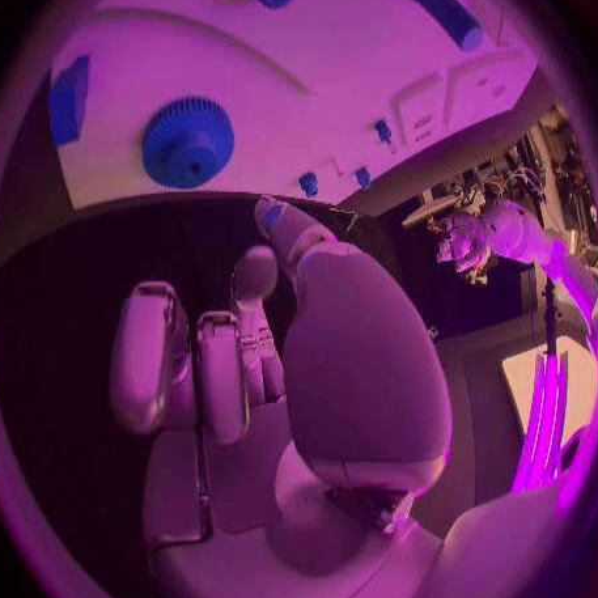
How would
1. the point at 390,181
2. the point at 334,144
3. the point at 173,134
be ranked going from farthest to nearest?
1. the point at 390,181
2. the point at 334,144
3. the point at 173,134

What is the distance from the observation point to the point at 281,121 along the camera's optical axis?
10.7 cm

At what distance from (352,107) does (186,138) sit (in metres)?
0.131

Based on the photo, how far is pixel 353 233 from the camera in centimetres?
129.6

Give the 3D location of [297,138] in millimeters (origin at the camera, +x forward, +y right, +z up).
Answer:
(131, 0, 114)

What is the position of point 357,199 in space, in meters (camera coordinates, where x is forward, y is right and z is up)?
(0.366, 0.135, 0.181)

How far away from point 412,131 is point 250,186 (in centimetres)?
20.2

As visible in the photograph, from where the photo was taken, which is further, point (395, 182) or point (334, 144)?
point (395, 182)

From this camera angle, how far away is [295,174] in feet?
0.618

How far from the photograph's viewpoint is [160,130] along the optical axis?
0.060 metres

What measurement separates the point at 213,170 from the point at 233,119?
3.1 cm

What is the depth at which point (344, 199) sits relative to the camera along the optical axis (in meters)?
0.338

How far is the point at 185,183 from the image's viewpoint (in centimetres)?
9.7

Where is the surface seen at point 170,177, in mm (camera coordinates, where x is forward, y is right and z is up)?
(85, -83, 63)

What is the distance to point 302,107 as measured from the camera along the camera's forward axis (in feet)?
0.330

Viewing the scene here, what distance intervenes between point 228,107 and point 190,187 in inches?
2.06

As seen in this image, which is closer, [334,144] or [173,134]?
[173,134]

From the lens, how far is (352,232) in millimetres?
1280

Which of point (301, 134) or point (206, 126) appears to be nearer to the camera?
point (206, 126)

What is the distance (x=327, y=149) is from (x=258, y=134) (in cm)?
8.6

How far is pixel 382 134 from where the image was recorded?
14.1cm

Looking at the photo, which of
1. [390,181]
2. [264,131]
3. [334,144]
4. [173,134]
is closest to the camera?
[173,134]

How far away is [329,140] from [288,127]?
0.176 ft
